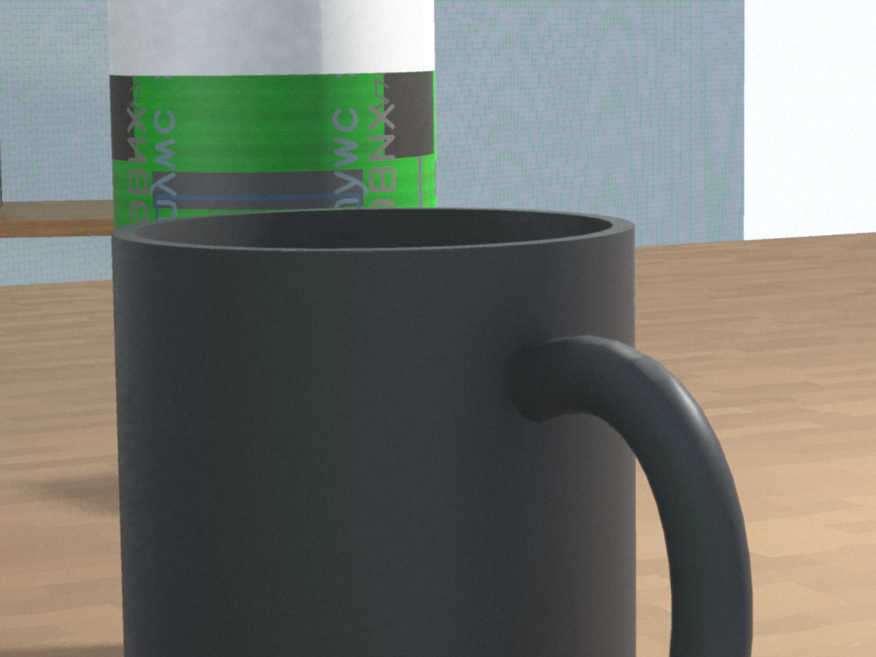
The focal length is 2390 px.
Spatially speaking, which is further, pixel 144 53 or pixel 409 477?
pixel 144 53

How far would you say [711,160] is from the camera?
534.7cm

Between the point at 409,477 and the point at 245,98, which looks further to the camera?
the point at 245,98

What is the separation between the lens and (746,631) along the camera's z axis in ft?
0.942

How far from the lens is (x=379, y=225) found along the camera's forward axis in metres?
0.373

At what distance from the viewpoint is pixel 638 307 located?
105.0 cm

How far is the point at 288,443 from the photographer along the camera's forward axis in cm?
30.7

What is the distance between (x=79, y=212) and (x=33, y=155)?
1527 mm

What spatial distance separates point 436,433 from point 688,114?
16.446ft

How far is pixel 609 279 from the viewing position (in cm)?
32.2

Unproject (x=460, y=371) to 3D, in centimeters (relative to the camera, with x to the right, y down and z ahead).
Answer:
(0.3, 0.5, 30.6)

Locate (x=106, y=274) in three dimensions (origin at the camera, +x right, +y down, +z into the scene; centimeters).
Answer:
(-55.6, -9.1, 400.9)

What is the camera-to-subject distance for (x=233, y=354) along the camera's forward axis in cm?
30.8

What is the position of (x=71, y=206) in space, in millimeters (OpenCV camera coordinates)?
(-380, -127, 2477)

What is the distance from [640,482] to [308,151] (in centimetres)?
25.5

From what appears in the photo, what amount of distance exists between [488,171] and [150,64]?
4.345 m

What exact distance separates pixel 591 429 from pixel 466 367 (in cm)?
2.3

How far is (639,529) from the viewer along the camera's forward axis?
587 mm

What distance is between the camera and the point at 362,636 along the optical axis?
0.308 meters

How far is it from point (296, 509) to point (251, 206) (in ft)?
0.390

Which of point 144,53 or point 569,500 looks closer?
point 569,500
